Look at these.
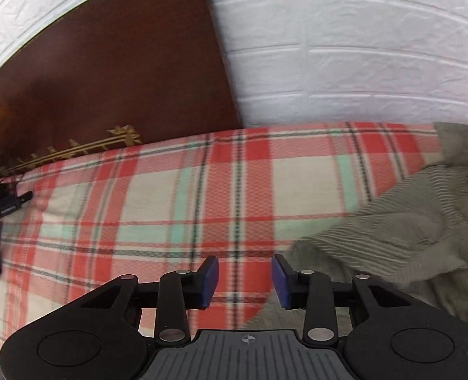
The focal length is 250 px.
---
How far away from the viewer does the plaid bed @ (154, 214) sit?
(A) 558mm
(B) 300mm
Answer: B
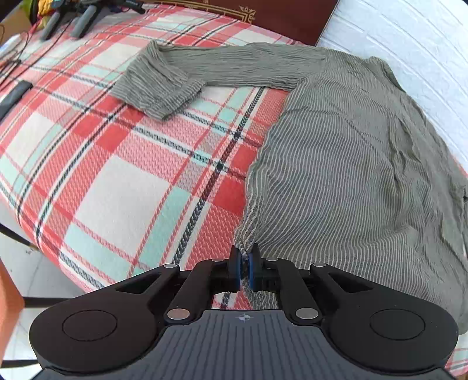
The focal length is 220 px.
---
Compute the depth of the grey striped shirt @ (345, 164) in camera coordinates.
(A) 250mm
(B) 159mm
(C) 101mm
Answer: A
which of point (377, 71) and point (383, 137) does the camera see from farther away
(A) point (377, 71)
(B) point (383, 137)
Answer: A
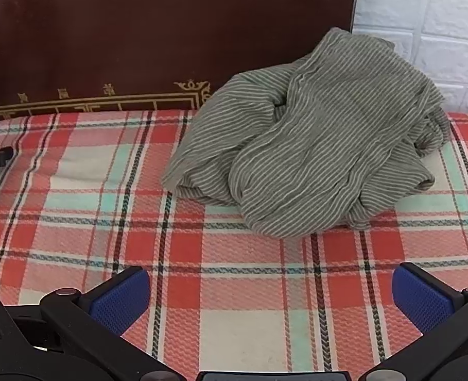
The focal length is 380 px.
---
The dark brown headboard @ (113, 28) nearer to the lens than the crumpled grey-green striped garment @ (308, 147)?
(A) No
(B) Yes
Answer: A
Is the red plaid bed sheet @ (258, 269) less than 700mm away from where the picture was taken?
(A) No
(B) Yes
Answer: B
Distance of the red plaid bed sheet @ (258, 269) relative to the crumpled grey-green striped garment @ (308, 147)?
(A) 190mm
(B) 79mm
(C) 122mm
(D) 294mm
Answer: C
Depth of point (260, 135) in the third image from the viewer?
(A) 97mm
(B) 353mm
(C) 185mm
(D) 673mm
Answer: B
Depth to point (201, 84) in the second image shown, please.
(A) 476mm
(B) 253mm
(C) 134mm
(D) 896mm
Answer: B
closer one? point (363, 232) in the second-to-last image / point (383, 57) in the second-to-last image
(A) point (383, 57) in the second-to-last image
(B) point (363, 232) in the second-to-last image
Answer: B
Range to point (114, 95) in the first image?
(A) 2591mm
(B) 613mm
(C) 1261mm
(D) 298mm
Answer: D
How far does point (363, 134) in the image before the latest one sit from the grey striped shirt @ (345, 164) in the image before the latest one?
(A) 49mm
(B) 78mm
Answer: B
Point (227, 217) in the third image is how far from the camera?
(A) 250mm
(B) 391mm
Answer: B
